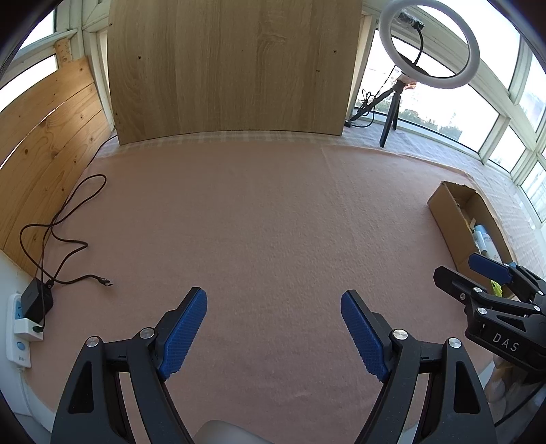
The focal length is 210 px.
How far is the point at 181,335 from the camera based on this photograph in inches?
2.97

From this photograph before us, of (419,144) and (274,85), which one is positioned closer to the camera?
(274,85)

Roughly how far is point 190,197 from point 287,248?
0.166 meters

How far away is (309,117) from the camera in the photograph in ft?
1.374

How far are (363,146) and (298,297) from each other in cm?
39.5

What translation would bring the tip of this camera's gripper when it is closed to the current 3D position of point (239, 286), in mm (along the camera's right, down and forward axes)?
(-39, 27, 103)

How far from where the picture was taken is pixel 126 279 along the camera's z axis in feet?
0.715

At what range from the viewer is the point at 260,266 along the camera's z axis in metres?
0.250

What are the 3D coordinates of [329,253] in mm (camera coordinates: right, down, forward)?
(72, 27, 268)

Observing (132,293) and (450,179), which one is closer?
(132,293)

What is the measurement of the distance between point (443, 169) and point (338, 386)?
0.629 meters

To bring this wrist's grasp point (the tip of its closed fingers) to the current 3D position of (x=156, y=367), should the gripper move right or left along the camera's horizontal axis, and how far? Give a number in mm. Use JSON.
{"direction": "left", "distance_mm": 42}

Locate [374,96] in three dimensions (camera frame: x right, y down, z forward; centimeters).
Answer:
(27.2, -36.9, 43.5)

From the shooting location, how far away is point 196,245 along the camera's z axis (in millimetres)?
258

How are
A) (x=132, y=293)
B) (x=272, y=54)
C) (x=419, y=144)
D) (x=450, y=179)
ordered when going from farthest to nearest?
(x=419, y=144) > (x=450, y=179) > (x=272, y=54) > (x=132, y=293)

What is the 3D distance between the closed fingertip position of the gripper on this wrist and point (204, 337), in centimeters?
12.5

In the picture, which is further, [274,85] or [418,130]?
[418,130]

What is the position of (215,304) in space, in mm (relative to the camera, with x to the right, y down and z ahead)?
(-65, 79, 218)

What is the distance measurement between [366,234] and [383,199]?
98 mm

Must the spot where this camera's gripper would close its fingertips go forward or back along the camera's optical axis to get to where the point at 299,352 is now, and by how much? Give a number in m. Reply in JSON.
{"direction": "forward", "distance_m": 0.065}

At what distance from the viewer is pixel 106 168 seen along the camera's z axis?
335mm

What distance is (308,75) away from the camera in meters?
0.347

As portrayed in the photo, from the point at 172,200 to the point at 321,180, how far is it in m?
0.247

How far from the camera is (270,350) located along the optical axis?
19.5 cm

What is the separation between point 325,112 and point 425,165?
0.313 meters

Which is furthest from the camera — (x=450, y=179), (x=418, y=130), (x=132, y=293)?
(x=418, y=130)

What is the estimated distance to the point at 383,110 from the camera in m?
0.552
